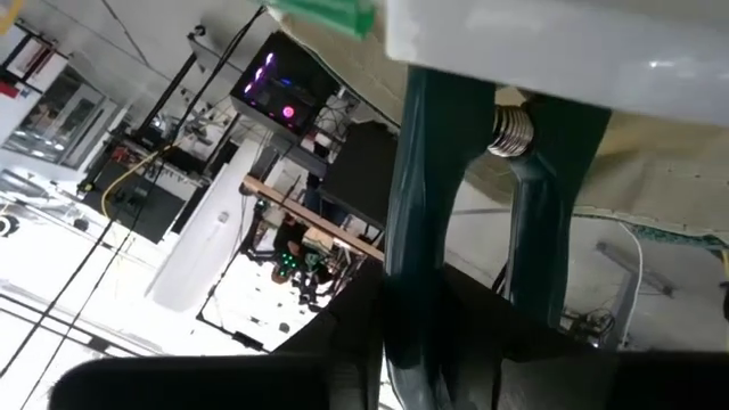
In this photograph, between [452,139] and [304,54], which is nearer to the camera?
[452,139]

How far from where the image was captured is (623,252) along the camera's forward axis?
250.0 cm

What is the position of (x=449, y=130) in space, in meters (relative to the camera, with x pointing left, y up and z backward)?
(-0.017, 0.016, -0.076)

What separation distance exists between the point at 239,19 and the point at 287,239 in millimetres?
1554

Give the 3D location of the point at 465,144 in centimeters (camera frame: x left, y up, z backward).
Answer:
(-2.1, 1.4, -7.8)

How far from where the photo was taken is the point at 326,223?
2.406 meters

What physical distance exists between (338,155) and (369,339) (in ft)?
7.220

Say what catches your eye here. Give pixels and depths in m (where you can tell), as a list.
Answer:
- spring (509, 130)
- pruning shears (427, 188): 0.078 m

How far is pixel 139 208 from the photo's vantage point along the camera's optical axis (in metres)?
2.508

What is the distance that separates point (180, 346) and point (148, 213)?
5.106ft

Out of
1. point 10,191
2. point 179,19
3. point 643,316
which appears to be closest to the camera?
point 179,19

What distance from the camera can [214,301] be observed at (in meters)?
3.117

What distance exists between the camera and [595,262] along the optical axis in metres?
2.850

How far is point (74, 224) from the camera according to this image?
3523mm

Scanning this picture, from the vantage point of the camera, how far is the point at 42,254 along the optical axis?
11.107 ft

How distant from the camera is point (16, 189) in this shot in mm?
3719

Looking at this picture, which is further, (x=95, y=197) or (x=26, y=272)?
(x=26, y=272)

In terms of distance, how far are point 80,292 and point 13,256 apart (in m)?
0.691
